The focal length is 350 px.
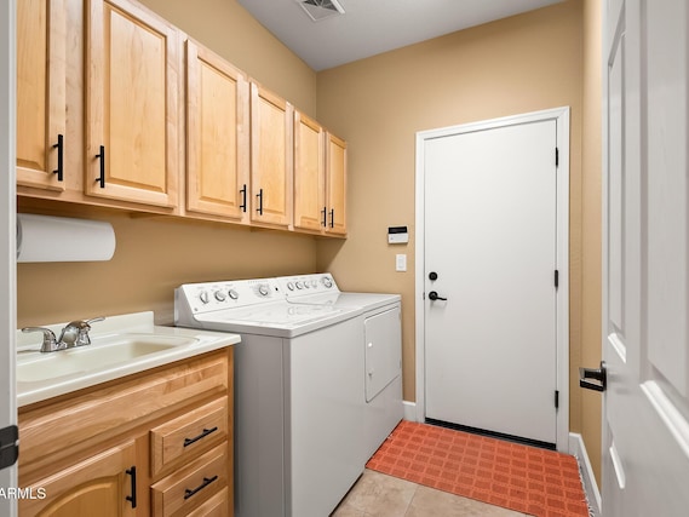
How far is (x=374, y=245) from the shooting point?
2796mm

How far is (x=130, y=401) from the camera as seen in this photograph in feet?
3.50

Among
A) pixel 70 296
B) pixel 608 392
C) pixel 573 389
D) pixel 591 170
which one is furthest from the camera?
pixel 573 389

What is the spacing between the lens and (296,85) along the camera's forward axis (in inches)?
111

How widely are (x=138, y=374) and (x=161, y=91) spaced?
110 cm

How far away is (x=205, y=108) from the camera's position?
5.28 feet

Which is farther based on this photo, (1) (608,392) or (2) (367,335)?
(2) (367,335)

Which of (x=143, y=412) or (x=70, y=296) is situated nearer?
(x=143, y=412)

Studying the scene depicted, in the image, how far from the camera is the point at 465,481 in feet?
6.21

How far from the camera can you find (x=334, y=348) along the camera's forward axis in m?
1.69

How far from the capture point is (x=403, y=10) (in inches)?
90.1

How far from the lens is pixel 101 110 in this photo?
121cm

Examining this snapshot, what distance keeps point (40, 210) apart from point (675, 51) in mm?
1840

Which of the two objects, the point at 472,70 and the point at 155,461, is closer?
the point at 155,461

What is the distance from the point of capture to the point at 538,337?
2268 mm

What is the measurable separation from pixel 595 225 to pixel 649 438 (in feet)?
4.62

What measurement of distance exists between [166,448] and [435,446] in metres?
1.71

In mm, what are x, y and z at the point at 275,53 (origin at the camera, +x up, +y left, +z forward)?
(1514, 509, 2579)

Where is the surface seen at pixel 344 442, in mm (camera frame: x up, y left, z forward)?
(-934, -1, 1768)

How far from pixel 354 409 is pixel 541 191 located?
179cm

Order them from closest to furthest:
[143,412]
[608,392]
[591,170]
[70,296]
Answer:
[608,392], [143,412], [70,296], [591,170]

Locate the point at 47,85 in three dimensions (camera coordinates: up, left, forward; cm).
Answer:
(53, 91, 107)

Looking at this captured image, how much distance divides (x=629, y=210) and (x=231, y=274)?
2007 millimetres
